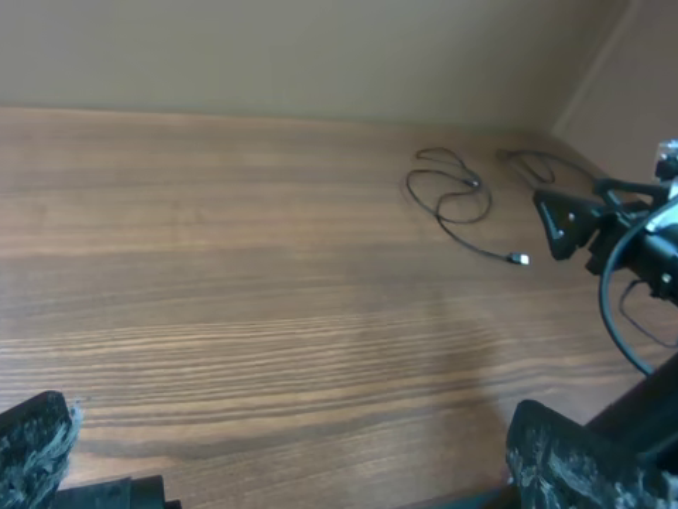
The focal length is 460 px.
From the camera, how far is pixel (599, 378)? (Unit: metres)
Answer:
approx. 0.588 metres
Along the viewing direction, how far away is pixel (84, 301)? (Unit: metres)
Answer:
approx. 0.475 metres
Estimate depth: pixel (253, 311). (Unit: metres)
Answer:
approx. 0.526 metres
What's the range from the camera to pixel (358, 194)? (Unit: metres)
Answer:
approx. 0.767 metres
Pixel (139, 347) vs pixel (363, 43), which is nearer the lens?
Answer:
pixel (139, 347)
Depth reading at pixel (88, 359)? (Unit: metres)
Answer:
approx. 0.427 metres
